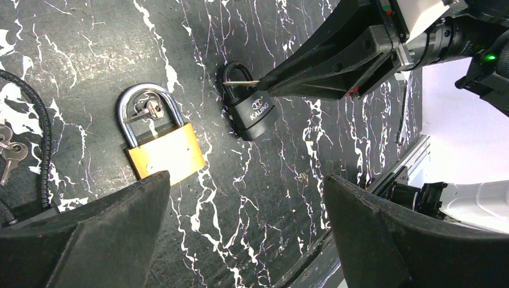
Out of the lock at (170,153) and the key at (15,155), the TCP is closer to the lock.
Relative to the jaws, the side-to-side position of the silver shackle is 10 cm to the left.
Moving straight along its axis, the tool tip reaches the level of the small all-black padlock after 15 cm.
